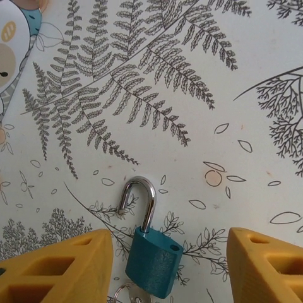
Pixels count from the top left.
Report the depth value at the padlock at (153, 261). About 4.4 inches
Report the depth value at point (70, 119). About 5.8 inches
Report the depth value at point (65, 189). About 6.0 inches
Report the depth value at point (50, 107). About 6.1 inches
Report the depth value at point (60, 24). About 5.8 inches
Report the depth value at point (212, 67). About 4.1 inches
